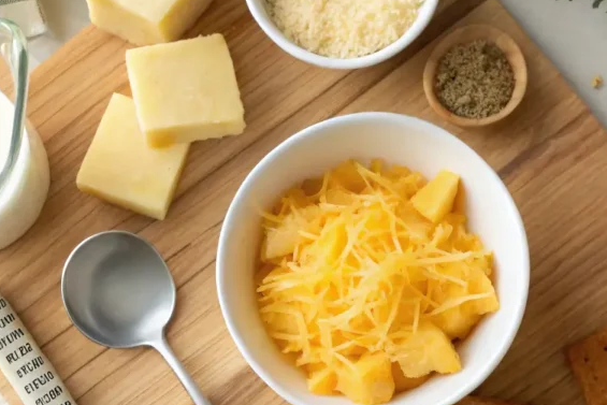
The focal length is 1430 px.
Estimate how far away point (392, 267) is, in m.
0.572
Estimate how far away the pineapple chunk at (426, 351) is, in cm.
56.7
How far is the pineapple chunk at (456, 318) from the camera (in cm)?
57.4
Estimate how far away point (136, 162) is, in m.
0.617
